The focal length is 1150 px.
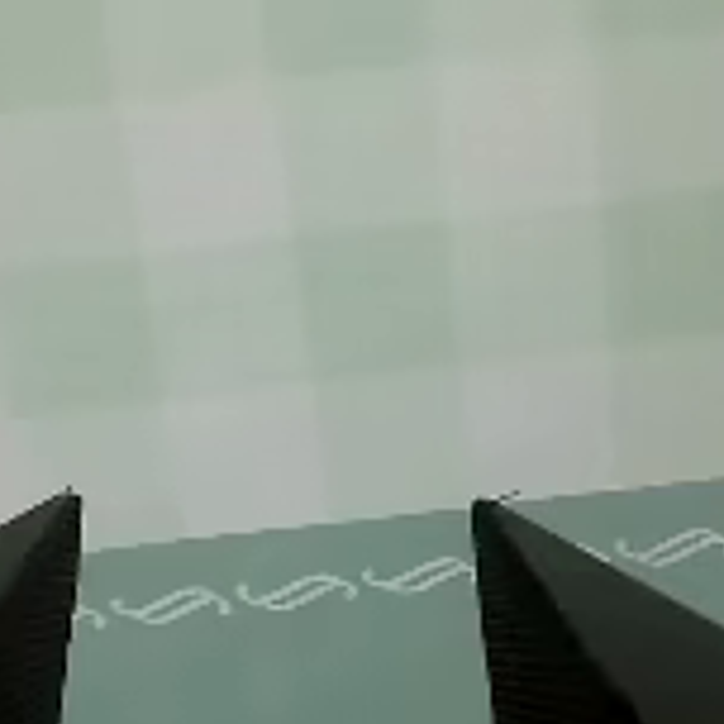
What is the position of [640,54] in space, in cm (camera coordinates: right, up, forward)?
(6.8, 7.5, 28.4)

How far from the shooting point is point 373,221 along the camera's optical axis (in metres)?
0.288

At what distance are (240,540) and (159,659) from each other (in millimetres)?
41

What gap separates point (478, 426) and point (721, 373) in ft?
0.212

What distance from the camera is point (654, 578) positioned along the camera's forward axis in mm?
315

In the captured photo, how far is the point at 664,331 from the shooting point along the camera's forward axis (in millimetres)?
300

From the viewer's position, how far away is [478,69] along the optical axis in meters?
0.281

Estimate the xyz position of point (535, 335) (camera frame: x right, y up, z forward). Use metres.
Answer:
(0.045, 0.007, 0.298)

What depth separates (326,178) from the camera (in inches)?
11.19

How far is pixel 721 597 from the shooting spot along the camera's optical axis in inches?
12.52

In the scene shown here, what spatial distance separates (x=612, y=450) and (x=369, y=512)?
0.066 m

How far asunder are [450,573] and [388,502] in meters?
0.027

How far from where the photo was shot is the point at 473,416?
301 mm

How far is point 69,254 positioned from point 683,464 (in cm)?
16.9

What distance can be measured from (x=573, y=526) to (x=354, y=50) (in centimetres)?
13.7

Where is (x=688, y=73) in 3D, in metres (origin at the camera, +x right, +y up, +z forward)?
(0.080, 0.071, 0.286)

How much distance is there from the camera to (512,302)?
295 mm

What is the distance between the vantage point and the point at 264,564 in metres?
0.305
